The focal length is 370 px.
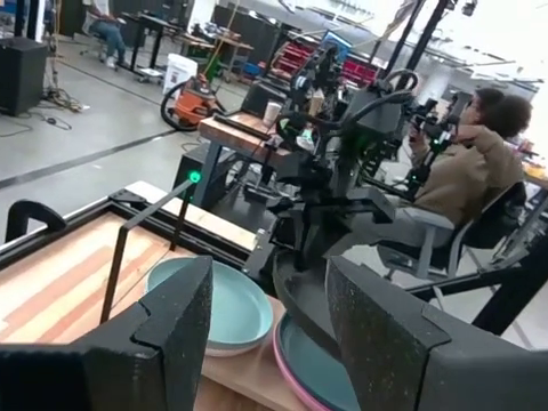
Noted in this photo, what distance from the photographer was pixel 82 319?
0.48 m

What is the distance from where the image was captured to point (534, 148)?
159.92 inches

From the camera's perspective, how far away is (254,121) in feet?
6.66

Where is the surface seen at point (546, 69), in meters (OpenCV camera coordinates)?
(2.650, -1.335, 3.847)

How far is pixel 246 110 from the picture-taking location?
2233mm

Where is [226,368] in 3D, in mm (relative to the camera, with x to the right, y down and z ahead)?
(-59, 201, 451)

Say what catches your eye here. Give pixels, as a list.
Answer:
- seated person (473, 160)

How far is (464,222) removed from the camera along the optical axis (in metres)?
1.97

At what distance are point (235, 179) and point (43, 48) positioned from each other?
2158mm

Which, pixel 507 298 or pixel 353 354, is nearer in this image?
pixel 353 354

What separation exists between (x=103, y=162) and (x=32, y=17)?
184.4 centimetres

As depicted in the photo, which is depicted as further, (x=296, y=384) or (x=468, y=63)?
(x=468, y=63)

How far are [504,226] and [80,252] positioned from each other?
209.7 centimetres

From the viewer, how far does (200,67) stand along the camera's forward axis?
4.67m

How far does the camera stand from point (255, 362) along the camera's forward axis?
0.48m

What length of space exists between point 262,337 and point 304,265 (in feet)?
0.38

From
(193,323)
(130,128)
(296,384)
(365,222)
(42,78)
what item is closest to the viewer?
(193,323)

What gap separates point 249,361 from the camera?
0.47 meters
